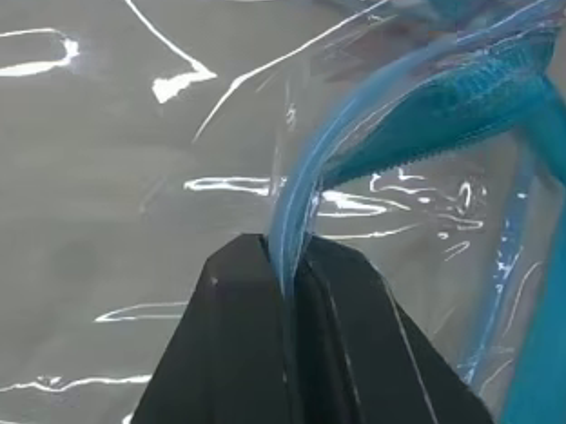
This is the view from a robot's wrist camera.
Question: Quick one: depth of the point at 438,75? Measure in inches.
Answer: 4.2 in

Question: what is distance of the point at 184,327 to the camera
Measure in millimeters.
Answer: 75 mm

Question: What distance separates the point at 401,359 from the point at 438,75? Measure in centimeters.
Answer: 5.2 cm

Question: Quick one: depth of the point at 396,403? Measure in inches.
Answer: 2.5 in

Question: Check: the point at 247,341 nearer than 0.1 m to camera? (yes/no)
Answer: yes

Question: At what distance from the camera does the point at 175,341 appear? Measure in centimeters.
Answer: 7.3 cm

